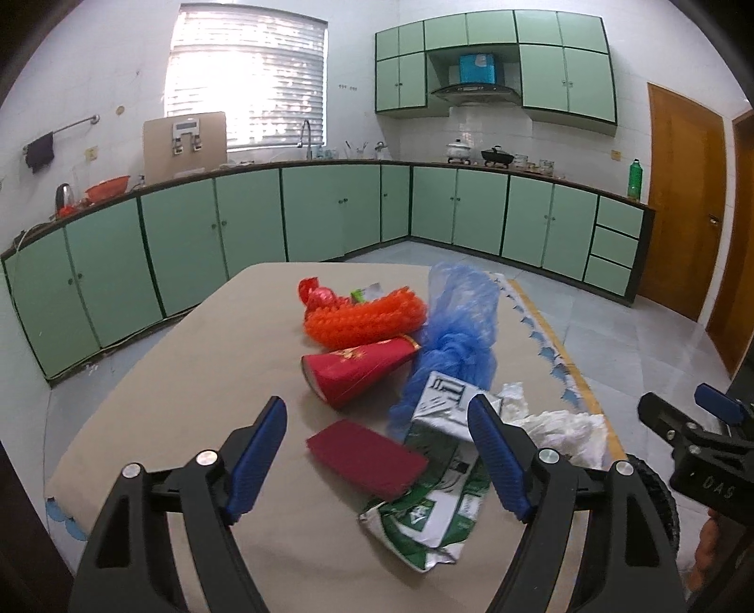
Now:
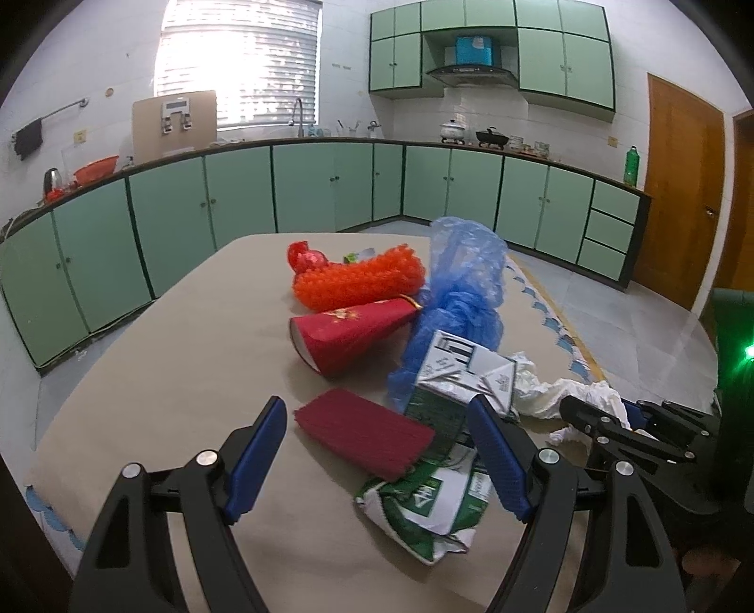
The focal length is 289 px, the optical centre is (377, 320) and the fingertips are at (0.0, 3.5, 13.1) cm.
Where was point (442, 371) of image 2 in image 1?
[436, 408]
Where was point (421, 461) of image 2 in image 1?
[417, 484]
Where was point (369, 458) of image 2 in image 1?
[370, 481]
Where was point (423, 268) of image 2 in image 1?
[424, 306]
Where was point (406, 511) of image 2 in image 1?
[402, 527]
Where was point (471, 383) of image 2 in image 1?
[460, 418]
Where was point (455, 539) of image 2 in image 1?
[445, 551]
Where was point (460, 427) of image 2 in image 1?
[452, 455]
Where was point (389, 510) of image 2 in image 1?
[387, 525]
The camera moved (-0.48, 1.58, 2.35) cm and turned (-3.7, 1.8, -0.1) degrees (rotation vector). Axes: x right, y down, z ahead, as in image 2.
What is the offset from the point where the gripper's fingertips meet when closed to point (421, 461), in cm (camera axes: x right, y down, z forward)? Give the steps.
Same point in image 1: (417, 484)
Lens distortion: too large to triangulate
Depth ≈ 15.0 cm
Right of the camera ≈ 2.5 cm
Down from the camera ≈ 8.1 cm
From the fingertips = (right, down, depth) − fingertips = (2.5, 8.1, 15.0) − (0.0, 3.5, 13.1) = (2.5, 4.6, 1.9) cm
Would the fingertips close on that exact spot? no
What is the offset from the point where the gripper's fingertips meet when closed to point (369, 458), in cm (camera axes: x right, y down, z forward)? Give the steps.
Same point in image 1: (370, 481)
Lens distortion: too large to triangulate
Depth ≈ 13.4 cm
Right of the camera ≈ -0.4 cm
Down from the camera ≈ 6.9 cm
From the fingertips = (right, down, depth) − fingertips = (-0.4, 6.9, 13.4) − (0.0, 3.5, 13.1) = (-0.4, 3.4, 0.3) cm
Would the fingertips close on that exact spot? no
